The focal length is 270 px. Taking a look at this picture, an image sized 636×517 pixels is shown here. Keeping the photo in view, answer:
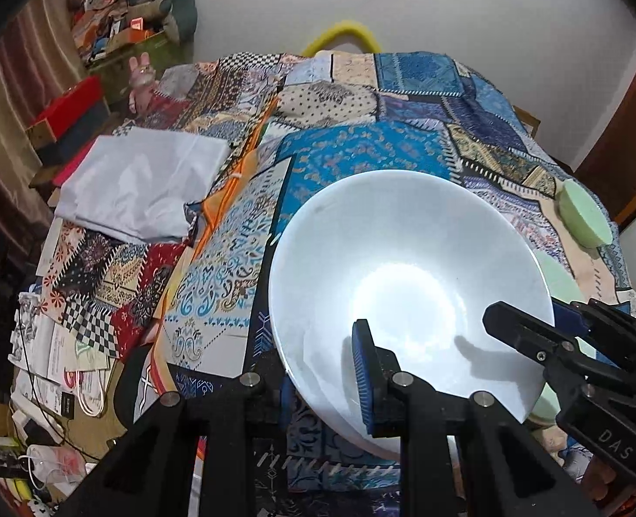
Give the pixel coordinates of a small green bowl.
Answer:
(582, 217)

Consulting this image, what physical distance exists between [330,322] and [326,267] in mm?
26

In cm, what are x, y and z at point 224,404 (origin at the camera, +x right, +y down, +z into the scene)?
(-2.8, 4.2, 6.6)

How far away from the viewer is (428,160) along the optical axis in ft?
1.115

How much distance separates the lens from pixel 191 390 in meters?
0.198

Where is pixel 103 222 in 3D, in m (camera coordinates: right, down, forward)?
(-0.453, -0.076, 0.425)

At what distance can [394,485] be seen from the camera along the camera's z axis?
0.150 meters

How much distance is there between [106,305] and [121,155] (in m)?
0.360

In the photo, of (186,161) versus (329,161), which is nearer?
(329,161)

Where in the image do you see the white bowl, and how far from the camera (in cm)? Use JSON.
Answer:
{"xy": [406, 284], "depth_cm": 15.0}

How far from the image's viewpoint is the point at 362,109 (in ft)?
1.710

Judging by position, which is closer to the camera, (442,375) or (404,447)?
(404,447)

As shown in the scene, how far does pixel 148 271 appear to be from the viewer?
36.0cm

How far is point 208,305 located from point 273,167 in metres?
0.195

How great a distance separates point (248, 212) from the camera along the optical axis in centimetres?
29.7

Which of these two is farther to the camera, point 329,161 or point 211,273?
point 329,161

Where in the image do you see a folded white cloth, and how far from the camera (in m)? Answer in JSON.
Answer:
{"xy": [140, 184], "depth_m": 0.475}

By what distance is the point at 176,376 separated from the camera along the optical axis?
219 mm

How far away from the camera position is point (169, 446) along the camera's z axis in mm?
47

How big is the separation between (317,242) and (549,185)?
49.3cm
